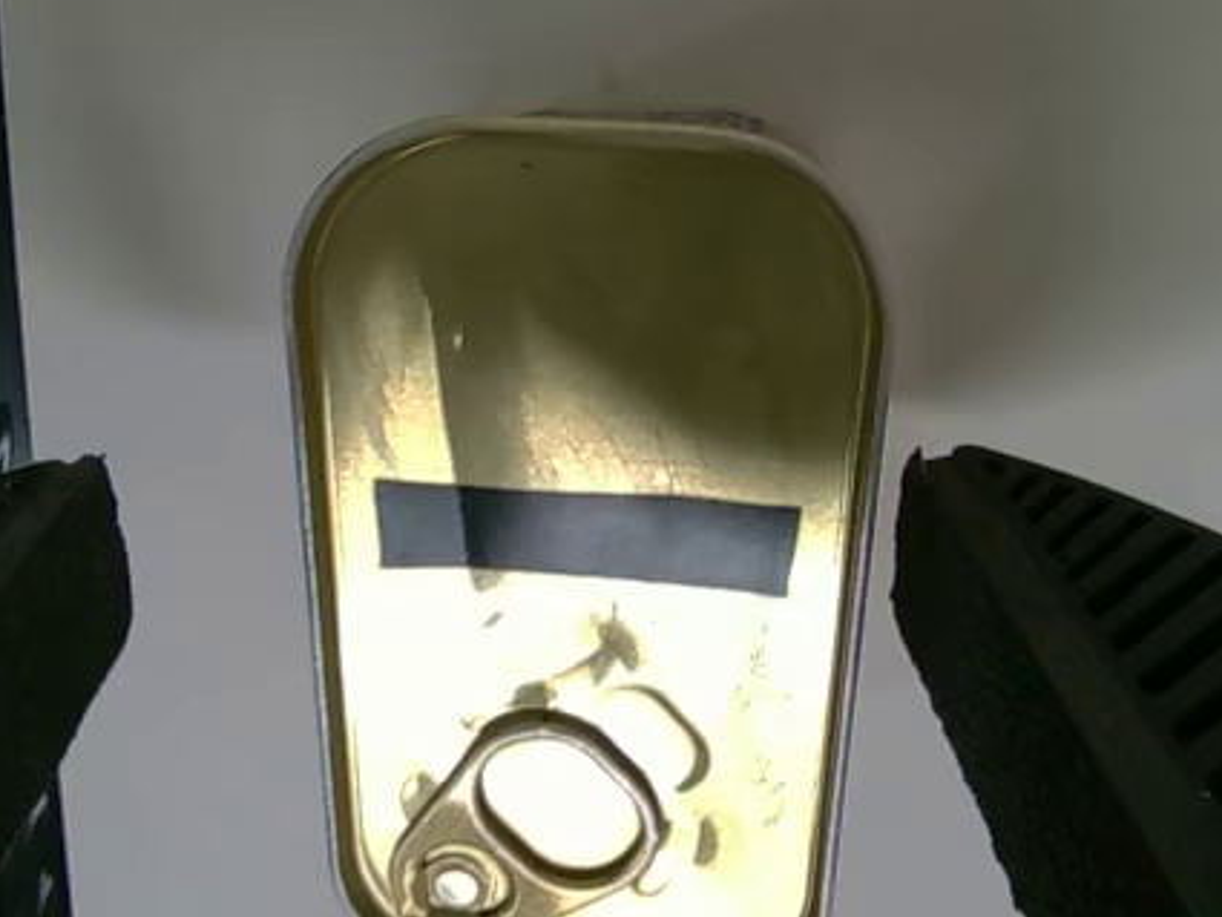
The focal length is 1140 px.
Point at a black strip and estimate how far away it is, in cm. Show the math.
Pixel: (682, 541)
Edge pixels: (381, 521), (791, 550)
Apparent size = sqrt((791 - 381)^2 + (550 - 521)^2) = 411 px
Real size: about 4.2 cm
Distance = focal length * real size / apparent size = 1140 * 4.2 / 411 = 11.6 cm
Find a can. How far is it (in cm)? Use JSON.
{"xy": [585, 340], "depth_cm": 10.7}
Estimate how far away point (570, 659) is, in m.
0.12
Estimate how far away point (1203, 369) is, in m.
0.15
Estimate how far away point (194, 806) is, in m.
0.19
